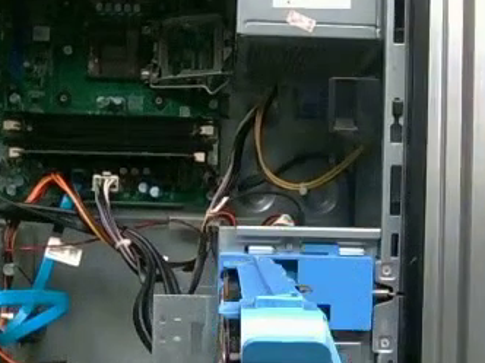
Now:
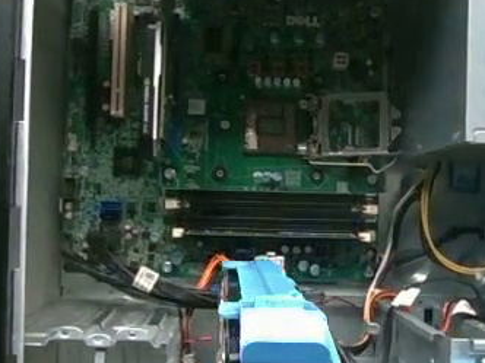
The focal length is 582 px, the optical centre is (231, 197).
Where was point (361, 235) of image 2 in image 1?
[195, 155]
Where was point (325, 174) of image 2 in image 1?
[167, 98]
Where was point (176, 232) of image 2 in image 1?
[12, 151]
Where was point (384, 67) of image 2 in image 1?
out of view
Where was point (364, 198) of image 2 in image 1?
[201, 120]
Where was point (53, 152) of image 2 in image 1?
out of view
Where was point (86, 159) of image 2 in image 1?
out of view
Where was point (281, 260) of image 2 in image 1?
[115, 179]
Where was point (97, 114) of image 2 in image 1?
out of view
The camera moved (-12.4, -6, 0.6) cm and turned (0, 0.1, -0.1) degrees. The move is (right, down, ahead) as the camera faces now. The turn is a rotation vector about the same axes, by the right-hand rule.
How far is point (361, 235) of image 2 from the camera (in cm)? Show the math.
Match in image 1: (195, 155)
Lens distortion: small
Corrected for the turn = (195, 155) rotated by (0, -0.1, 0.1) degrees = (194, 155)
Disparity in x = 194 - 361 = -167 px
Pixels from centre = 194 - 231 = -37 px
Depth = (focal length * move right - pixels from centre * move ahead) / disparity = (582 * (-12.4) - (-37) * 0.6) / (-167) = (-7216.8 - (-22.2)) / (-167) = -7194.6 / (-167) = 43.1 cm
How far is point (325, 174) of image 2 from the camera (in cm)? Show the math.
Match in image 1: (167, 98)
Lens distortion: small
Corrected for the turn = (167, 98) rotated by (0, -0.1, 0.1) degrees = (166, 98)
Disparity in x = 166 - 325 = -159 px
Pixels from centre = 166 - 231 = -65 px
Depth = (focal length * move right - pixels from centre * move ahead) / disparity = (582 * (-12.4) - (-65) * 0.6) / (-159) = (-7216.8 - (-39)) / (-159) = -7177.8 / (-159) = 45.1 cm
